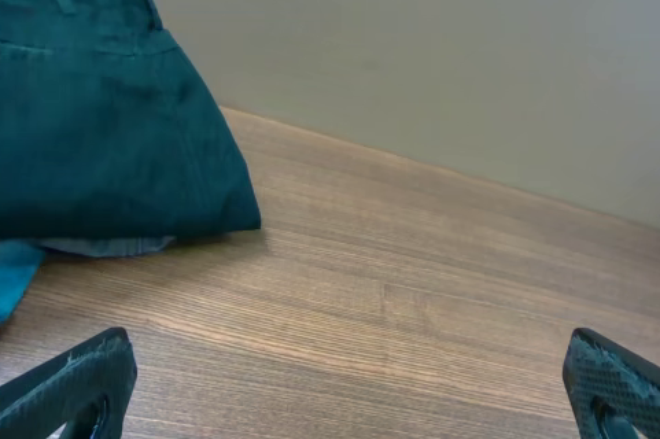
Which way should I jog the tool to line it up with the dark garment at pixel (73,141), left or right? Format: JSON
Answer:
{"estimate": "left"}
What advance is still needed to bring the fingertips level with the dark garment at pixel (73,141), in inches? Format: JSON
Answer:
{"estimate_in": 7}
